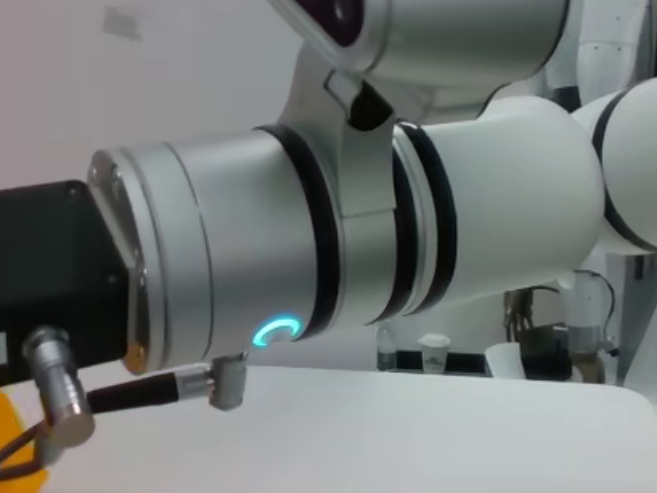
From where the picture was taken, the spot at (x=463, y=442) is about 63.3 cm away.
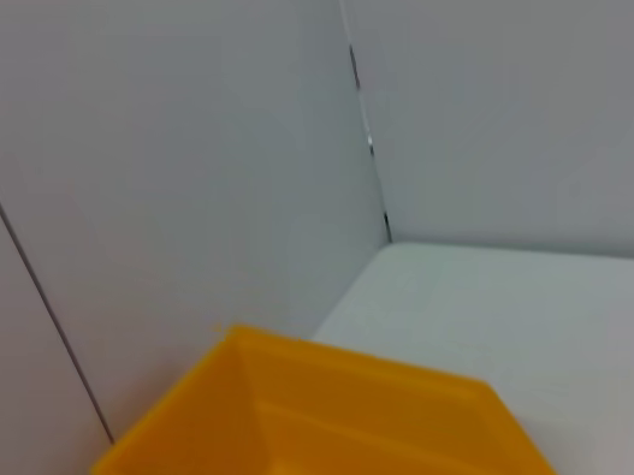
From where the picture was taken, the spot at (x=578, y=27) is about 61.4 cm away.
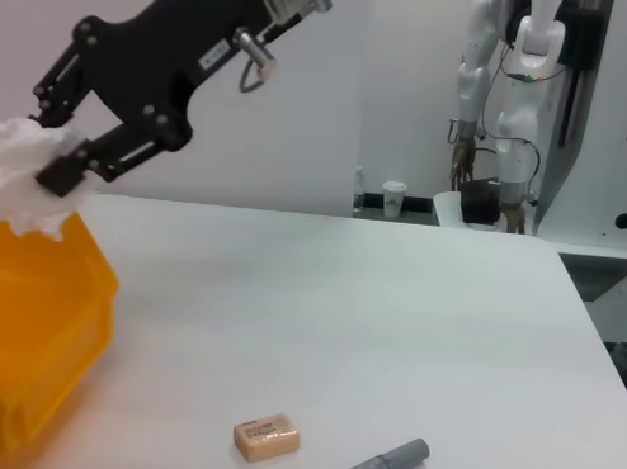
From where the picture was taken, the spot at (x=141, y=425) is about 45.2 cm away.
